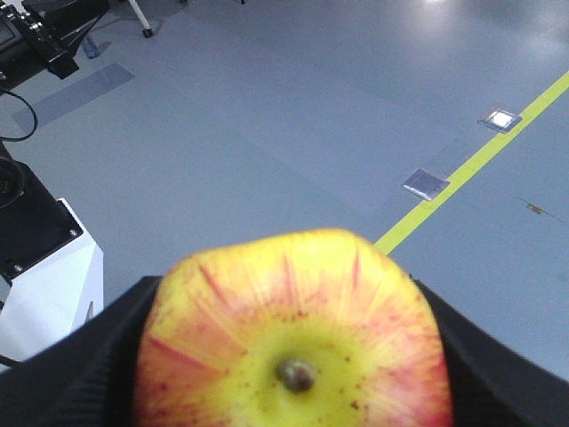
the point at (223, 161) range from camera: 1.8 m.
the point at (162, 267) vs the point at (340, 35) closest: The point at (162, 267).
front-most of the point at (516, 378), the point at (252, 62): The point at (516, 378).
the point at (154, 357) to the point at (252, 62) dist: 2.3 m.
